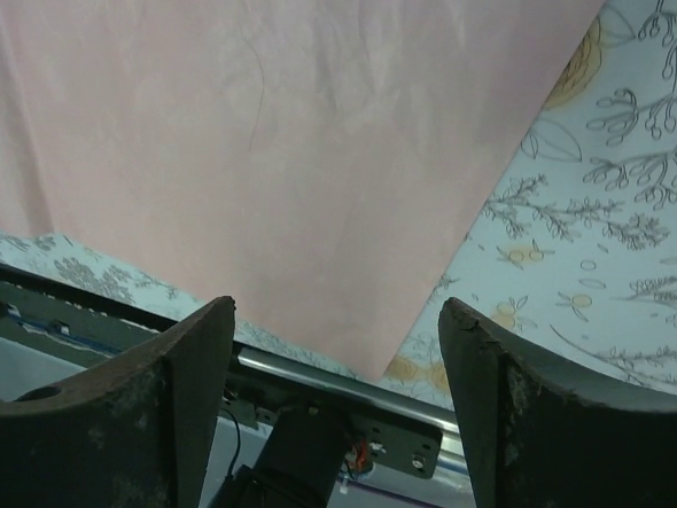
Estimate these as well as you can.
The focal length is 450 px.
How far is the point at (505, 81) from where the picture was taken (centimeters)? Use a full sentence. From the lens, the point at (505, 81) is about 17.2 centimeters away.
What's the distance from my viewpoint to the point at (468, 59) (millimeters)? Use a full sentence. The point at (468, 59) sits 172 millimeters from the camera.
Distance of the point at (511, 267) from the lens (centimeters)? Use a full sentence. Relative to the camera, the point at (511, 267) sits at a depth of 22.4 centimeters.
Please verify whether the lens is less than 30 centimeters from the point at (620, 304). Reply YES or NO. YES
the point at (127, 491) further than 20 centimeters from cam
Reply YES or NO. NO
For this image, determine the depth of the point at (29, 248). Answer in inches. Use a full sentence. The distance between the lens and the point at (29, 248) is 15.3 inches.
